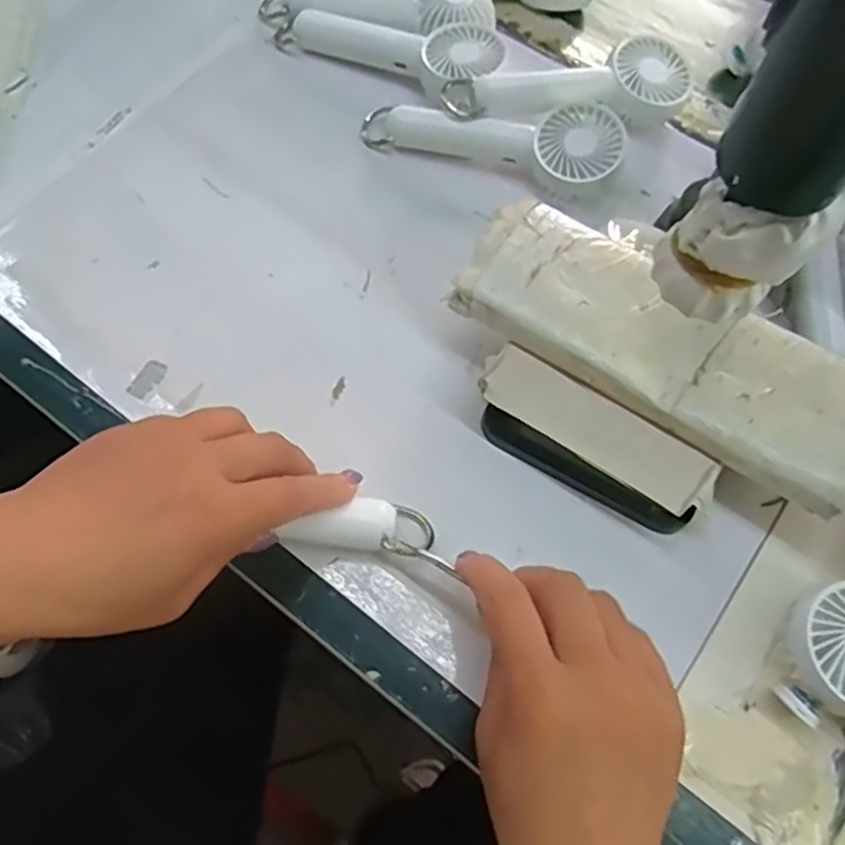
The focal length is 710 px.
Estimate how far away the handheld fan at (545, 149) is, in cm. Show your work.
Edges: (360, 137), (627, 137)
Real size ≈ 17.0 cm
Size in the image = 627 - 360 = 267 px
Depth = focal length · real size / size in the image = 710 · 17.0 / 267 = 45.2 cm
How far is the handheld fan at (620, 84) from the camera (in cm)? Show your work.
Edges: (447, 81), (691, 81)
Real size ≈ 15.8 cm
Size in the image = 691 - 447 = 244 px
Depth = focal length · real size / size in the image = 710 · 15.8 / 244 = 46.0 cm
